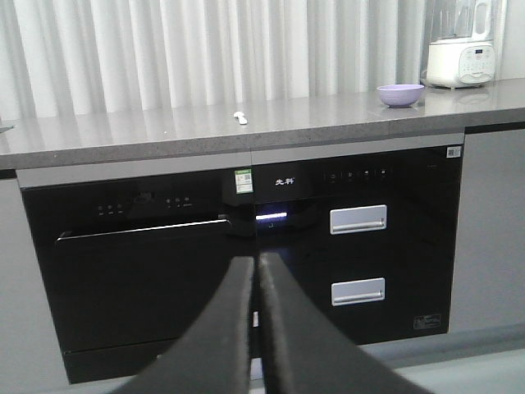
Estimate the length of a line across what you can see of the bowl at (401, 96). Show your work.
True size: about 12.5 cm
Endpoints: (379, 96), (420, 96)
Apparent size = 420 - 379 = 41 px
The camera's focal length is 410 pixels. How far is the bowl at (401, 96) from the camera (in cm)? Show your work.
Depth = focal length * true size / apparent size = 410 * 12.5 / 41 = 125.0 cm
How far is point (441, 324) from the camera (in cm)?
129.5
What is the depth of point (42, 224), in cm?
103.9
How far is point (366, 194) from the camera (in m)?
1.14
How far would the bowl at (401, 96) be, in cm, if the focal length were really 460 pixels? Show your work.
Depth = focal length * true size / apparent size = 460 * 12.5 / 41 = 140.2 cm
